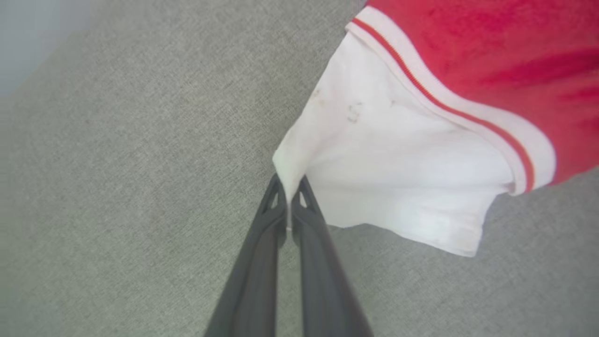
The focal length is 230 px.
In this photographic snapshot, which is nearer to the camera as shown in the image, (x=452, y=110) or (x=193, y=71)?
(x=452, y=110)

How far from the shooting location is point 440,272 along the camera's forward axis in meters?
0.134

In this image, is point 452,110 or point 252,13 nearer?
point 452,110

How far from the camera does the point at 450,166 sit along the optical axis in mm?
121

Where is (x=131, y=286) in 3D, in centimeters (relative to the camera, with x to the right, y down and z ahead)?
(-11.5, 8.6, 15.1)

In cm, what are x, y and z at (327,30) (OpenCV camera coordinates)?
(1.8, -8.3, 14.5)

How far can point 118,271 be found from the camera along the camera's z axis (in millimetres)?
153

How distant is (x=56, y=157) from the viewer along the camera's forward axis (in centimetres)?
16.7

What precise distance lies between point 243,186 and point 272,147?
1.21 inches

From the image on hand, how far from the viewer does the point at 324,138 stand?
0.428 ft

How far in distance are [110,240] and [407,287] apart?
19.9 cm

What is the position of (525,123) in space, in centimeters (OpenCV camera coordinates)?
(12.3, -2.0, 11.9)

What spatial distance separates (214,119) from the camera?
15.0 centimetres

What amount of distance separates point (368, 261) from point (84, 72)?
0.817 ft

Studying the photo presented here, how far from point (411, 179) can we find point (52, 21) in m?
0.312

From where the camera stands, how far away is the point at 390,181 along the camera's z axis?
0.420 ft

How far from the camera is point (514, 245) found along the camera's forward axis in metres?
0.131

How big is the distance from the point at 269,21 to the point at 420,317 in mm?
210

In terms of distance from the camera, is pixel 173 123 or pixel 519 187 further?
pixel 173 123

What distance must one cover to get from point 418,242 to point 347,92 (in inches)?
3.87

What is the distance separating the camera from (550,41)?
12.3 cm
